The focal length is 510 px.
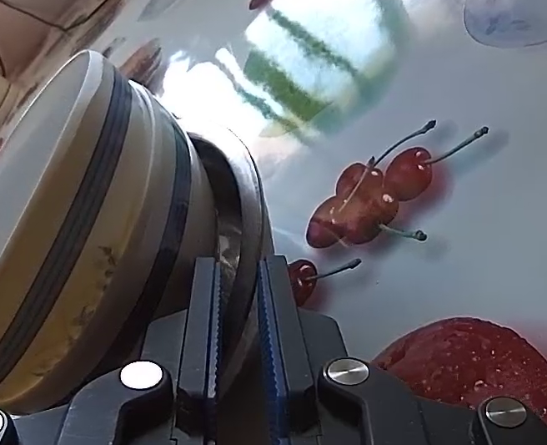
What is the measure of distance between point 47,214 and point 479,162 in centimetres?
11.7

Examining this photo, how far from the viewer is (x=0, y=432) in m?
0.066

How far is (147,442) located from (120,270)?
0.041 m

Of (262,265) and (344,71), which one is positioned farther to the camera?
(344,71)

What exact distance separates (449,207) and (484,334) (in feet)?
0.133

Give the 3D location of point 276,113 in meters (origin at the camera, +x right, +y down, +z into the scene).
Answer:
(0.001, -0.047, 0.220)

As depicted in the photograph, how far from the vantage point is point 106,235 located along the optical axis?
10.1 centimetres

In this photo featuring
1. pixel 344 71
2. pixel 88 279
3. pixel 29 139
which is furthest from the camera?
pixel 344 71

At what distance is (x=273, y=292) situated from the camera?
109 mm

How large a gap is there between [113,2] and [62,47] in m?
0.120

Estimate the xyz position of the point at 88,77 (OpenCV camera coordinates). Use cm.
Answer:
(-4.4, -3.4, 11.3)

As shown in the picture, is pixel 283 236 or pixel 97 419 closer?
pixel 97 419

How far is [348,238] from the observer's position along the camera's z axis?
16.5cm

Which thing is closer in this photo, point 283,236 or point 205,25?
point 283,236

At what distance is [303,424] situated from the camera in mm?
78

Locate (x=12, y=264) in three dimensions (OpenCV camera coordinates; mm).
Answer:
(-50, 9, 90)

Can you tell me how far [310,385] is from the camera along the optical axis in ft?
0.270

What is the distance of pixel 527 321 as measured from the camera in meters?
0.113

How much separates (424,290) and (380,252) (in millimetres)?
21

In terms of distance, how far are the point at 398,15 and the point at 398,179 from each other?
0.259 feet

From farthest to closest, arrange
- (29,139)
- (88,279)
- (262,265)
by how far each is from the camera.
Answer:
(29,139) → (262,265) → (88,279)

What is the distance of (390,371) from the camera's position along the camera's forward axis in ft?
0.434

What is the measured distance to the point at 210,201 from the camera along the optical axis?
0.143m
